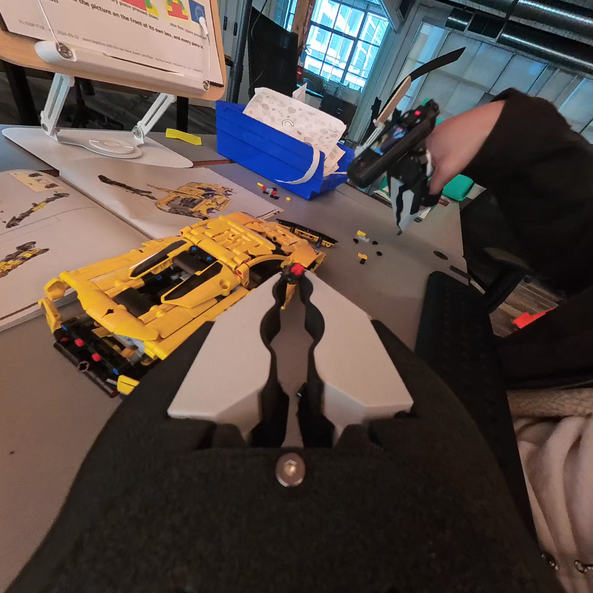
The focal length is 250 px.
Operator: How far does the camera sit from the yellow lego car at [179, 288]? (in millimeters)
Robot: 176 millimeters.
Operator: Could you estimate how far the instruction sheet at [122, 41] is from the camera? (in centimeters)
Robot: 30.4 centimeters.
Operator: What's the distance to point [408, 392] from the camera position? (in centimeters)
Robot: 6.9 centimeters.
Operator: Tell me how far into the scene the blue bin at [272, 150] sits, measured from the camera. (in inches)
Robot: 21.0 inches.
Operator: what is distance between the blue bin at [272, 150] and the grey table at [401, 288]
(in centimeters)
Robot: 39.5 centimeters.
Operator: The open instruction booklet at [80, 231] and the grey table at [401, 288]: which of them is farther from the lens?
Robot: The grey table.
